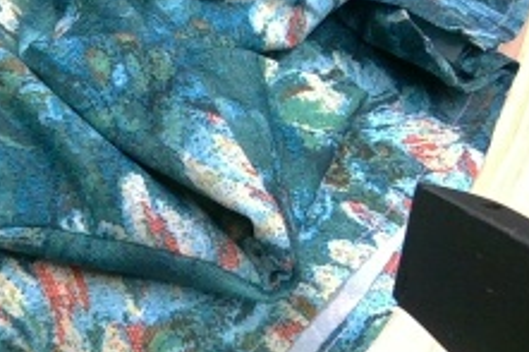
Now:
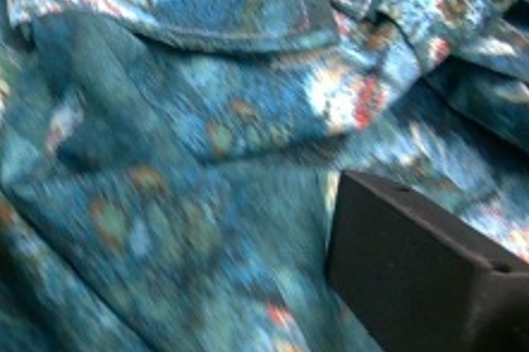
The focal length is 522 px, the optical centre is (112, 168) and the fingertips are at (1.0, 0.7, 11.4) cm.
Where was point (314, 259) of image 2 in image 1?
[246, 98]
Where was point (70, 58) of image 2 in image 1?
out of view
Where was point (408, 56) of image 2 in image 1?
out of view
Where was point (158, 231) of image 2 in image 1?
[132, 71]
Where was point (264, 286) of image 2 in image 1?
[204, 100]
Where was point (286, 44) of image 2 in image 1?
out of view
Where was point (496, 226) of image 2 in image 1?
[396, 117]
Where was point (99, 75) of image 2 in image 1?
out of view
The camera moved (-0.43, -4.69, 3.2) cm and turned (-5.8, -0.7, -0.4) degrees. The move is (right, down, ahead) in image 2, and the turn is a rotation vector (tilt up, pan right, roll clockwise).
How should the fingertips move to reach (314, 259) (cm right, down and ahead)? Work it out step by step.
Same point in image 1: (246, 98)
Lens distortion: small
Corrected for the turn = (246, 98) rotated by (5.8, 0.7, 0.4) degrees = (256, 44)
Disparity in y = 44 - 259 = -215 px
Pixels from centre = 44 - 168 = -124 px
Depth = (focal length × move down - pixels from centre × move ahead) / disparity = (522 × (-4.69) - (-124) × 3.2) / (-215) = (-2448.18 - (-396.8)) / (-215) = -2051.38 / (-215) = 9.5 cm
Right of the camera = (x - centre x) × depth / focal length = (314 - 112) × 9.5 / 522 = 3.7 cm
Down from the camera = (y - centre y) × depth / focal length = (259 - 168) × 9.5 / 522 = 1.7 cm
From the fingertips = (right, down, depth) - fingertips = (3.7, 1.7, 9.5) - (1.0, 0.7, 11.4) = (2.7, 1.0, -1.9) cm
Would closing now pinch that exact spot? maybe
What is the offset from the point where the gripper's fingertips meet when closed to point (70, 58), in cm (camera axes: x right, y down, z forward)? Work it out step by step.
Same point in image 1: out of view, so can't triangulate
Depth ≈ 11.7 cm
Right of the camera = (x - centre x) × depth / focal length = (70 - 112) × 11.7 / 522 = -0.9 cm
Down from the camera = (y - centre y) × depth / focal length = (58 - 168) × 11.7 / 522 = -2.5 cm
From the fingertips = (right, down, depth) - fingertips = (-0.9, -2.5, 11.7) - (1.0, 0.7, 11.4) = (-1.9, -3.2, 0.3) cm
Would closing now pinch that exact spot? no
